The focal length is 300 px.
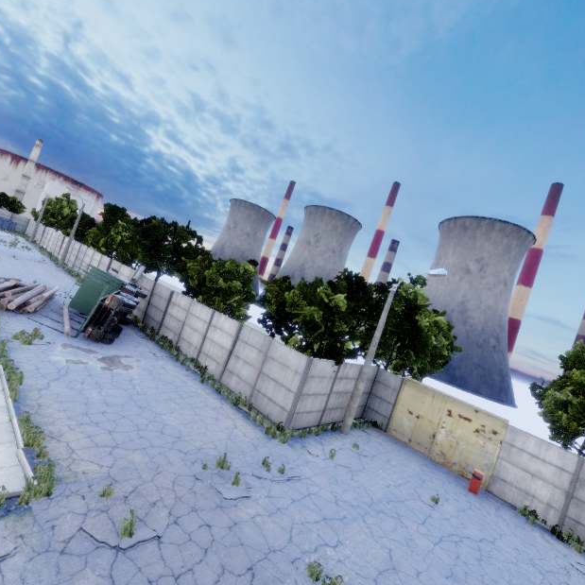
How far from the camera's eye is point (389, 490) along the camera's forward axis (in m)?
12.7

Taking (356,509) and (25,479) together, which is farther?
(356,509)

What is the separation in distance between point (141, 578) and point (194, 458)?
4247 millimetres

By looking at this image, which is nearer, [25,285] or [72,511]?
[72,511]

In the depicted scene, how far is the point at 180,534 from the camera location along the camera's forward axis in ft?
23.4

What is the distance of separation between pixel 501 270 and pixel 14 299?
93852 mm

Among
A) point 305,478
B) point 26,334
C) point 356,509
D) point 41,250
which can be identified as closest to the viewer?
point 356,509

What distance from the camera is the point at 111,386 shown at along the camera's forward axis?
13.0 metres

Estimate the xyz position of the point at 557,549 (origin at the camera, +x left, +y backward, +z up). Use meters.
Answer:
(-11.10, -12.81, -10.80)

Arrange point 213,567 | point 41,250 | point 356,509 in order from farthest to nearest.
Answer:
point 41,250, point 356,509, point 213,567

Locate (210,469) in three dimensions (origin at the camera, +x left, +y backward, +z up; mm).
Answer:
(2678, -9878, -5768)

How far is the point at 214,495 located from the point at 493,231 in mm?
91782

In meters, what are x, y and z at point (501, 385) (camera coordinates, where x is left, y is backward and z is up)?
(-49.90, -72.63, -22.21)

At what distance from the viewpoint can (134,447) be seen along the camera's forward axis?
31.5ft

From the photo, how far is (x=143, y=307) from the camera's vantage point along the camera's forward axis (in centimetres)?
2586

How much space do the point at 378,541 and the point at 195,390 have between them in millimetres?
10264

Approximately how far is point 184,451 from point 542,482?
56.5 ft

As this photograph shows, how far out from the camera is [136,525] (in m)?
6.95

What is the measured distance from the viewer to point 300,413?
1519cm

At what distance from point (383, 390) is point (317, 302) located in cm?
775

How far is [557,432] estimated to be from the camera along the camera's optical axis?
21.6m

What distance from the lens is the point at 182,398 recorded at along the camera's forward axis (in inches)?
563

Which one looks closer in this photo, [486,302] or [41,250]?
[41,250]
